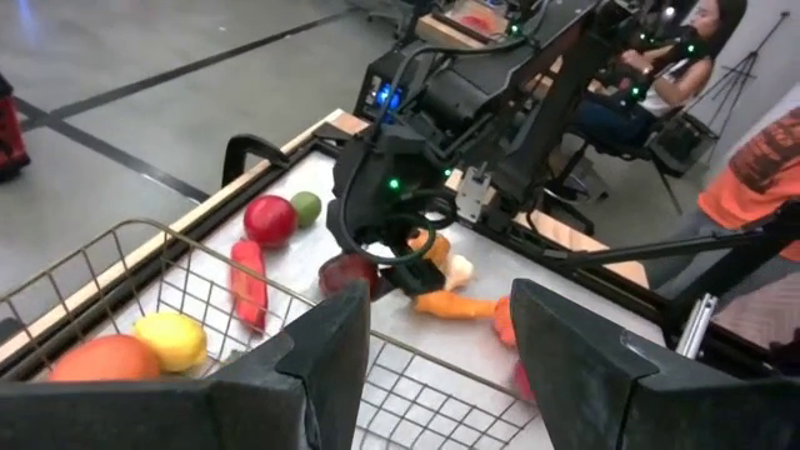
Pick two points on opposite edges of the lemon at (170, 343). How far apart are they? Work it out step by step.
True size ≈ 5.4 cm
Endpoints: (170, 313), (170, 371)
Apparent size = 371 - 313 = 58 px
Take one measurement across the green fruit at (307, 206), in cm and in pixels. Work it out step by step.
True size ≈ 4.9 cm
Endpoints: (302, 191), (313, 223)
Apparent size = √((313 - 302)² + (223 - 191)²) = 34 px
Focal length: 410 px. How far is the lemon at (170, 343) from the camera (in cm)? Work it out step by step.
Distance from the camera = focal length · true size / apparent size = 410 · 5.4 / 58 = 38.2 cm
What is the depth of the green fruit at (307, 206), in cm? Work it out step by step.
Distance from the camera = focal length · true size / apparent size = 410 · 4.9 / 34 = 59.1 cm
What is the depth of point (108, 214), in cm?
150.1
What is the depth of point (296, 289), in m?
0.520
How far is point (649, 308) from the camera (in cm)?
75.3
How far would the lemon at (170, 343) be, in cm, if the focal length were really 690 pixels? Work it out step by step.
Distance from the camera = focal length · true size / apparent size = 690 · 5.4 / 58 = 64.2 cm
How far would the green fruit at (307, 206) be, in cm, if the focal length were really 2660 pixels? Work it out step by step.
Distance from the camera = focal length · true size / apparent size = 2660 · 4.9 / 34 = 383.4 cm
